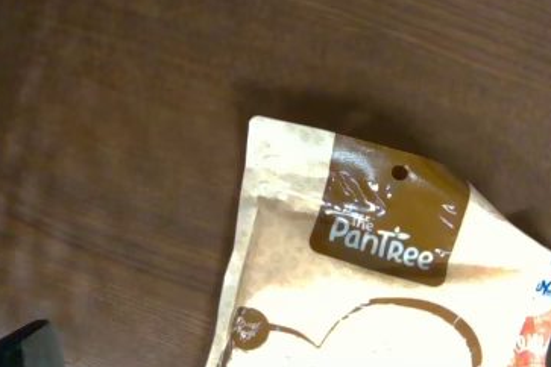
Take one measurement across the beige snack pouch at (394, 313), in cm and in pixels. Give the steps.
Actual size ≈ 15.1 cm
Edge pixels: (225, 279), (516, 338)
Apparent size = sqrt((516 - 225)^2 + (338 - 279)^2) = 297 px
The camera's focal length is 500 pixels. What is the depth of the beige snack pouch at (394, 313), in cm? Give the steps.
Depth = focal length * actual size / apparent size = 500 * 15.1 / 297 = 25.4 cm
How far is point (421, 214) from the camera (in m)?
0.24
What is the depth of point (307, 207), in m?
0.26
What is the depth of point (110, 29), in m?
0.28
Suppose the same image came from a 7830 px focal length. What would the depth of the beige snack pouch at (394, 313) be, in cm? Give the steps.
Depth = focal length * actual size / apparent size = 7830 * 15.1 / 297 = 398.1 cm
